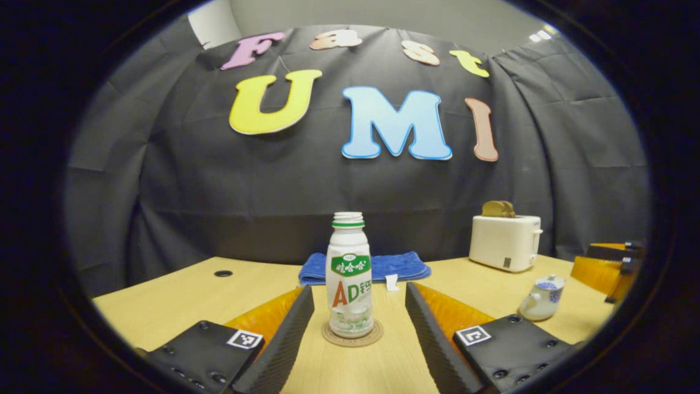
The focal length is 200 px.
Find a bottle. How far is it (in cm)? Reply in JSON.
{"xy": [349, 275], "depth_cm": 21.6}
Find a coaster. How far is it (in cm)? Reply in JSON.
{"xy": [352, 335], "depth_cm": 22.1}
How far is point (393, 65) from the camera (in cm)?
63.7
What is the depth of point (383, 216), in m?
0.607
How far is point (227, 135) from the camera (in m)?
0.565
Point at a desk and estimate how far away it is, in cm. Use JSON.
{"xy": [255, 289], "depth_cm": 38.8}
